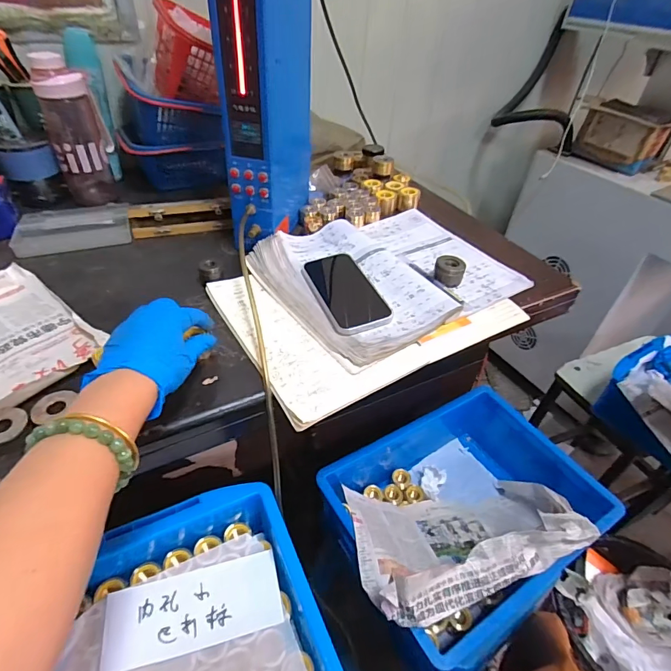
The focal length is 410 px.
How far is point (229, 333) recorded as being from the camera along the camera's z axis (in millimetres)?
495

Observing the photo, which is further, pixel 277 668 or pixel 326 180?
pixel 326 180

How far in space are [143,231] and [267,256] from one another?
0.224m

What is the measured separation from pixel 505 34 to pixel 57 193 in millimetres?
1066

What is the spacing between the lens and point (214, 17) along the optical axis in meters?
0.442

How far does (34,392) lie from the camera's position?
406 mm

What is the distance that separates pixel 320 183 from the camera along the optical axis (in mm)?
761

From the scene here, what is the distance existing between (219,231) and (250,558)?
0.472 meters

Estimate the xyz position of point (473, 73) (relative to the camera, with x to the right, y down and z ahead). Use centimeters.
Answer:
(35.2, -67.0, 105.9)

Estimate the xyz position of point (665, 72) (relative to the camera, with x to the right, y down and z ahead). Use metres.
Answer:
(0.766, -0.610, 0.962)

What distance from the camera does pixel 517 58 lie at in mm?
1071

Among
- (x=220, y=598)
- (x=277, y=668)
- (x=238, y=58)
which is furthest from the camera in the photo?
(x=238, y=58)

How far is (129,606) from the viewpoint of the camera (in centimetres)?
40.6

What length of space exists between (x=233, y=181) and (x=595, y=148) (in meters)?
0.930

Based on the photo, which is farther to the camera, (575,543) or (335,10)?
(335,10)

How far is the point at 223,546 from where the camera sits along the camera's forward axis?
453 mm

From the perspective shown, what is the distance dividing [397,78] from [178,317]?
901 mm

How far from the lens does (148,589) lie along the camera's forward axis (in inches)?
16.47

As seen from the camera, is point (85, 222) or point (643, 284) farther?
point (643, 284)

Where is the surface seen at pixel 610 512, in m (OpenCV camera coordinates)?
(0.373, 0.240, 0.562)

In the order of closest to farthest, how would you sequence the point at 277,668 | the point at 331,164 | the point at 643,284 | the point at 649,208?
the point at 277,668, the point at 331,164, the point at 649,208, the point at 643,284

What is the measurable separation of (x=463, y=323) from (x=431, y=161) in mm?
822

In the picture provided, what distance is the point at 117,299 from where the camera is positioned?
53.0cm
